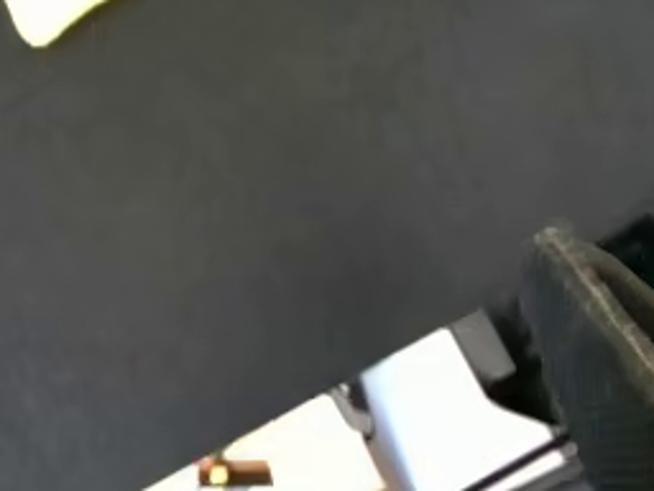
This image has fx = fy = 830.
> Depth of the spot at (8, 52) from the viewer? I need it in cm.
around 30.9 centimeters
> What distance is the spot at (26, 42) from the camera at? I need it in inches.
around 12.2 inches
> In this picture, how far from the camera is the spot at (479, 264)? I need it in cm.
around 35.9 centimeters
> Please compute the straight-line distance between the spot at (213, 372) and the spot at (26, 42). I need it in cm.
around 15.6 centimeters
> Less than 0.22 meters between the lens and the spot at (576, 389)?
yep
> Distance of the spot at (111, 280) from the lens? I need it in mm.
around 334 millimeters
